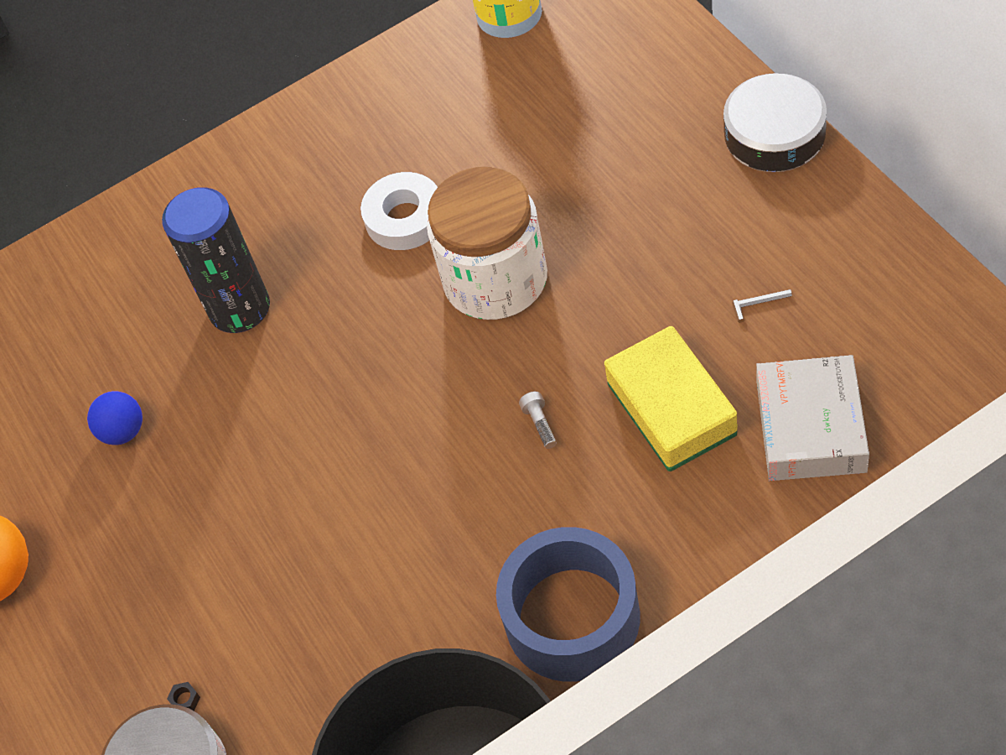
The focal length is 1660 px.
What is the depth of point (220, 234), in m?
1.273
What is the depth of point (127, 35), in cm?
283.6
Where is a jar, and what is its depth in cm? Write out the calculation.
Location: (486, 242)
Opposite edges: (468, 168), (505, 316)
Size in the image = √((505 − 468)² + (316 − 168)²) = 153 px
Real size ≈ 12.3 cm
Depth = focal length × real size ÷ size in the image = 1660 × 12.3 ÷ 153 = 133.5 cm
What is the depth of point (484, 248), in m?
1.267
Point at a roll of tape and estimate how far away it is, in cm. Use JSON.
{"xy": [391, 197], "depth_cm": 141.4}
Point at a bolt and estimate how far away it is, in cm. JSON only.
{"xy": [534, 408], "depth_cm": 128.1}
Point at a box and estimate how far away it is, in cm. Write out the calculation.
Location: (811, 418)
Opposite edges: (807, 359), (818, 476)
Size in the image = √((818 − 807)² + (476 − 359)²) = 118 px
Real size ≈ 9.1 cm
Depth = focal length × real size ÷ size in the image = 1660 × 9.1 ÷ 118 = 128.0 cm
